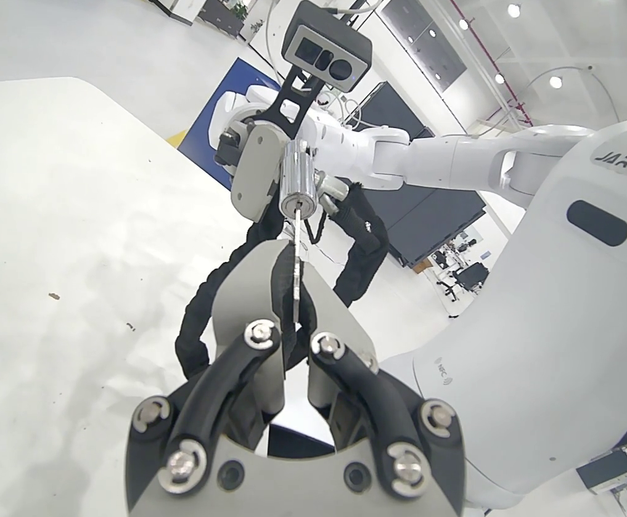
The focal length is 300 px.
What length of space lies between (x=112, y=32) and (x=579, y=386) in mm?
3977

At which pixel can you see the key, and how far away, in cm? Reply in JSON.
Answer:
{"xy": [297, 284], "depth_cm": 11.7}

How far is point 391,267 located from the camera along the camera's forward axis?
14.375ft

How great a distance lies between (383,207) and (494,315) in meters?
4.176

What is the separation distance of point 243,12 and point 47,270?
7.138 meters

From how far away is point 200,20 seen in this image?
553.3 cm

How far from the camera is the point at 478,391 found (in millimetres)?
334

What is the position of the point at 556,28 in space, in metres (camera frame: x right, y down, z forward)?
(3.483, -3.290, 4.117)

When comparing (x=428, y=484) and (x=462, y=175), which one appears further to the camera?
(x=462, y=175)

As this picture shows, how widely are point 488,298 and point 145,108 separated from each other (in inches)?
101.97

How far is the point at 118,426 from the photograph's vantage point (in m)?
0.247

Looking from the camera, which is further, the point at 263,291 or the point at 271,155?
the point at 271,155

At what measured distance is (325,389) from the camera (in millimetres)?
84

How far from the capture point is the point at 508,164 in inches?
19.41

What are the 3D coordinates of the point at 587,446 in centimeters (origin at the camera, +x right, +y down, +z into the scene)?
(27.6, 18.8, 28.0)

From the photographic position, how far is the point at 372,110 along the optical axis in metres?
3.754

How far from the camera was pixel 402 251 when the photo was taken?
470.1 centimetres

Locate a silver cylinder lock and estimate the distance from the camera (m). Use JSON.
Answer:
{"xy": [296, 182], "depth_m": 0.149}

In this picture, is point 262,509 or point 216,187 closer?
point 262,509
